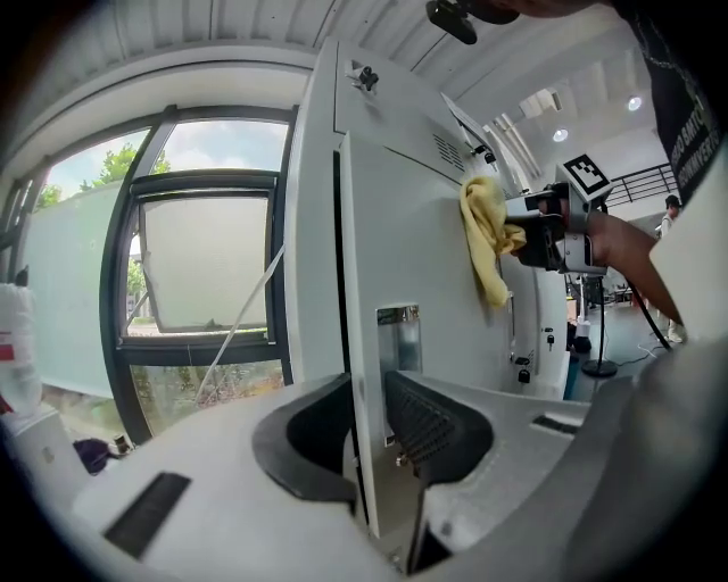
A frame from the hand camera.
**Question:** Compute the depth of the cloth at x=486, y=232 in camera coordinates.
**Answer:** 19.0 cm.

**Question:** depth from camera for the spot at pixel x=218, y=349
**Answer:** 57.9 cm.

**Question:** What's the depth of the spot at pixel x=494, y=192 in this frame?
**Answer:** 17.0 cm.

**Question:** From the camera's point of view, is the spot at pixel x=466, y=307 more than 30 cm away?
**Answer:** No.

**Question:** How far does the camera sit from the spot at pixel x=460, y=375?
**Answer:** 15.0 cm.

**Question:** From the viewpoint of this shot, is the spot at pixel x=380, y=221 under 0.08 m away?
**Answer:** No.

